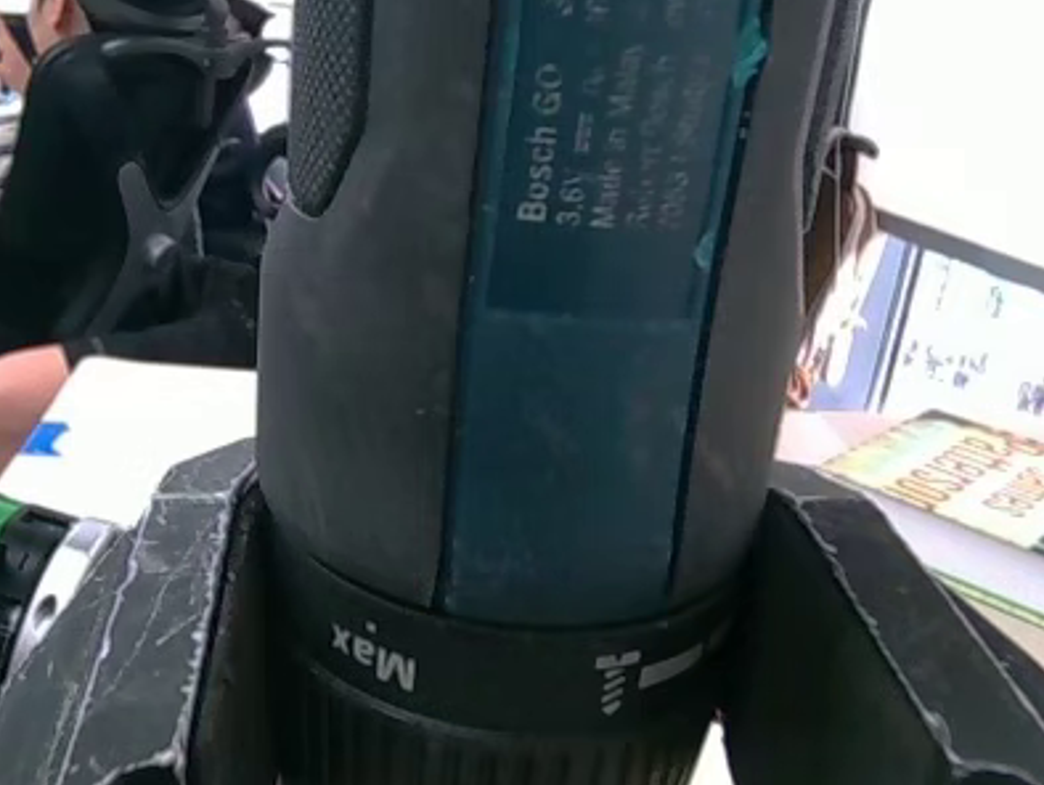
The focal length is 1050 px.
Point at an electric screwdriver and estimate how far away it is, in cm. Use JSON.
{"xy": [528, 287], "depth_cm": 6.1}
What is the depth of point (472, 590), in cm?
6.7
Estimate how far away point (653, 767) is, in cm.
7.7
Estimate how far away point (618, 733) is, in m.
0.073
